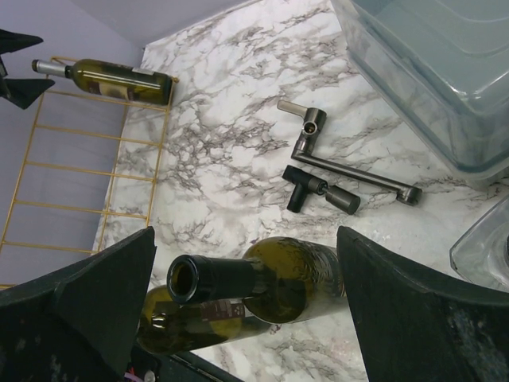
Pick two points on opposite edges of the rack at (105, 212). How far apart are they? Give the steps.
True span ≈ 31.0 cm
Opposite edges: (23, 159), (155, 183)
Span in pixels = sqrt((155 - 23)^2 + (183 - 159)^2) = 134 px
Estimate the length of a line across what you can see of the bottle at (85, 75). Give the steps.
True span ≈ 29.7 cm
Opposite edges: (31, 65), (170, 91)
Span in pixels = sqrt((170 - 31)^2 + (91 - 65)^2) = 141 px
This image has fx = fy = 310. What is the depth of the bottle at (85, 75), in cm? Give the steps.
Distance = focal length * true span / span in pixels = 310 * 29.7 / 141 = 65.3 cm
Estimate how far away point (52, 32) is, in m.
0.753
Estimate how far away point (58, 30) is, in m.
0.762
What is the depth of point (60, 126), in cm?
77.0
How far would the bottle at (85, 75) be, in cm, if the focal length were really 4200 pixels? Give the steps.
Distance = focal length * true span / span in pixels = 4200 * 29.7 / 141 = 884.7 cm
